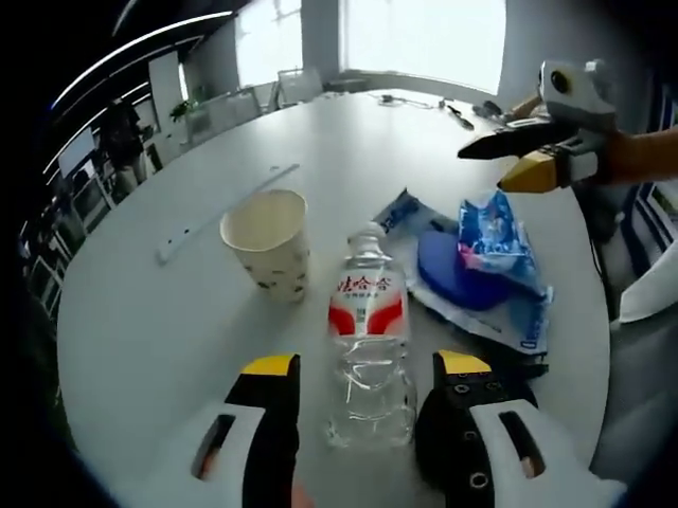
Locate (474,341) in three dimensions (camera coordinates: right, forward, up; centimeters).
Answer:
(9.5, 16.5, -6.8)

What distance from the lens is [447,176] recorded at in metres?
0.351

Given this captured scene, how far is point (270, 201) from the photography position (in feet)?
0.559

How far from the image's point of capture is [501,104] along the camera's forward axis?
4.359ft

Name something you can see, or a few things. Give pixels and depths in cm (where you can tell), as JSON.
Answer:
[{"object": "wide white worktop", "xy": [148, 318]}, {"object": "paper cup", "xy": [268, 243]}, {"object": "bottle", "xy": [368, 349], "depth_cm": 11.6}, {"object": "long pale strip", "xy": [225, 212]}]

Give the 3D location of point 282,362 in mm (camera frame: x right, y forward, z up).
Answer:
(-38, 97, -49)

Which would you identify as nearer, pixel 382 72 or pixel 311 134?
pixel 311 134

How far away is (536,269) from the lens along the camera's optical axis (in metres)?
0.215

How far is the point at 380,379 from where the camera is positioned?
110mm

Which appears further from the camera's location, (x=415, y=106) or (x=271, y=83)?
(x=271, y=83)

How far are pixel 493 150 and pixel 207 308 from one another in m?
0.322

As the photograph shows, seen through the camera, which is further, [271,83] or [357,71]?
[271,83]

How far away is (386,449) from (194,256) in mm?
291

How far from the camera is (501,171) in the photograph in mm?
388

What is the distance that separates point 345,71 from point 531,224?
8.692ft

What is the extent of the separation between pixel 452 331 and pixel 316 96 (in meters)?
2.202

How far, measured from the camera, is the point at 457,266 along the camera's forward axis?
7.89 inches

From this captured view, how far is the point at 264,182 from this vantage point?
1.107ft
